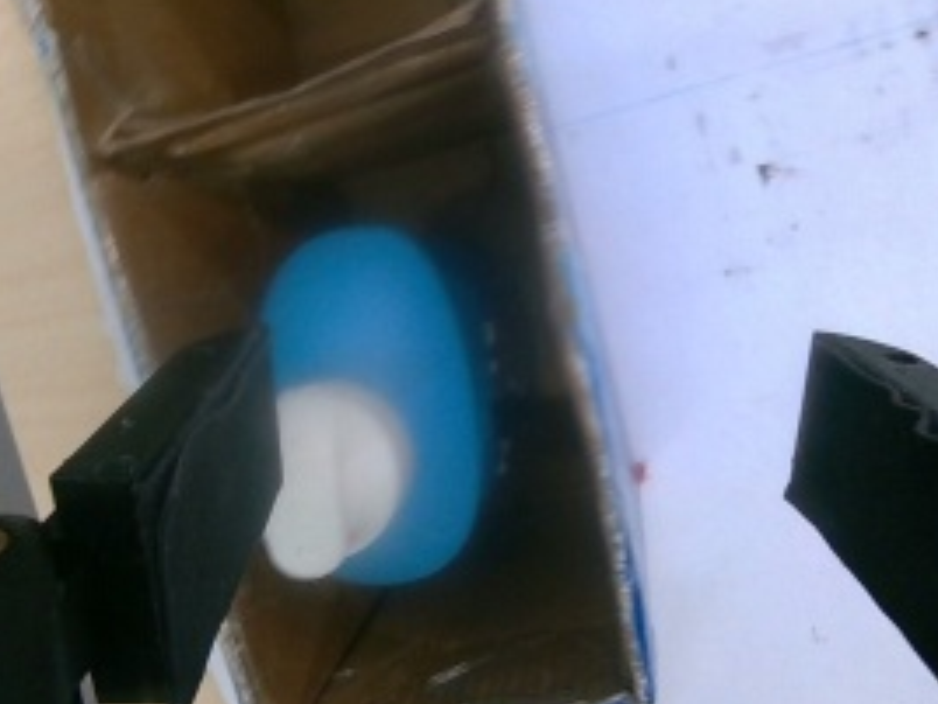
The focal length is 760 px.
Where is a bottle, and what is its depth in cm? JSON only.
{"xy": [369, 313], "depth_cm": 16.6}
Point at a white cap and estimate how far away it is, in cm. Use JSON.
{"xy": [341, 436], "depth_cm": 13.8}
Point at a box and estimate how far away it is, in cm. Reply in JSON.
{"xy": [281, 54], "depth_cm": 30.7}
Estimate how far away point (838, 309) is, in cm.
30.6
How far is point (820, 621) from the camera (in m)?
0.321
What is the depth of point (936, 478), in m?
0.074
